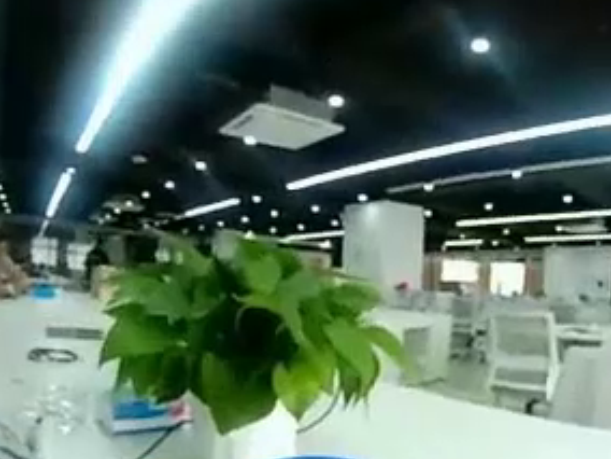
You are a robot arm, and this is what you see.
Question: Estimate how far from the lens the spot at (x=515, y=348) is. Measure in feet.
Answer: approx. 8.3 ft

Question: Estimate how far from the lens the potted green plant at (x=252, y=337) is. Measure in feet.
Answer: approx. 1.5 ft

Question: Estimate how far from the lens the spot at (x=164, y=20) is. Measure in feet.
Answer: approx. 8.8 ft

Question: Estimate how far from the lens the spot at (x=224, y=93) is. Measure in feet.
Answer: approx. 12.6 ft

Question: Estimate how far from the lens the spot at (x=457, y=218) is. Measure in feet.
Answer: approx. 17.6 ft

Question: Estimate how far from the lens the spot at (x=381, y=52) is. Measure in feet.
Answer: approx. 10.3 ft

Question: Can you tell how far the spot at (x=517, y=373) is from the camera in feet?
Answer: approx. 8.1 ft

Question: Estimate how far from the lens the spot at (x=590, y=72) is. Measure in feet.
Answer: approx. 9.2 ft

